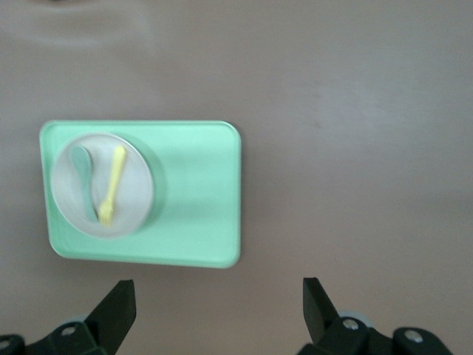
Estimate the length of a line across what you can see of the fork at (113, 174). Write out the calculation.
Physical size ≈ 15.4 cm
Edges: (103, 224), (120, 146)
Size in pixels = √((120 − 103)² + (224 − 146)²) = 80 px
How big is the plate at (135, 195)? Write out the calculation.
Physical size ≈ 19.6 cm
Edges: (94, 133), (110, 236)
Size in pixels = √((110 − 94)² + (236 − 133)²) = 104 px
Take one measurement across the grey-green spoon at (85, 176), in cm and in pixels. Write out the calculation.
Physical size ≈ 14.4 cm
Edges: (77, 146), (97, 219)
Size in pixels = √((97 − 77)² + (219 − 146)²) = 76 px
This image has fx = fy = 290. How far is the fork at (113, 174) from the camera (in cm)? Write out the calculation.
Depth = focal length × physical size / size in pixels = 290 × 15.4 / 80 = 55.8 cm
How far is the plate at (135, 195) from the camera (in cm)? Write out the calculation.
Depth = focal length × physical size / size in pixels = 290 × 19.6 / 104 = 54.7 cm
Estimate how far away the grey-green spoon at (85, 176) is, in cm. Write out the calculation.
Depth = focal length × physical size / size in pixels = 290 × 14.4 / 76 = 54.9 cm
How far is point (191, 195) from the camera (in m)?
0.523
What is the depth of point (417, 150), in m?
0.466
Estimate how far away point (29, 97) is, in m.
0.540
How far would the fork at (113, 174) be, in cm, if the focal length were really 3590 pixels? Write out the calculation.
Depth = focal length × physical size / size in pixels = 3590 × 15.4 / 80 = 691.1 cm
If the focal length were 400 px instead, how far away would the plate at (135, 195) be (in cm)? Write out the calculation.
Depth = focal length × physical size / size in pixels = 400 × 19.6 / 104 = 75.4 cm
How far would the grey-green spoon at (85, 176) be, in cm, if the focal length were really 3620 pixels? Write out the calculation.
Depth = focal length × physical size / size in pixels = 3620 × 14.4 / 76 = 685.9 cm
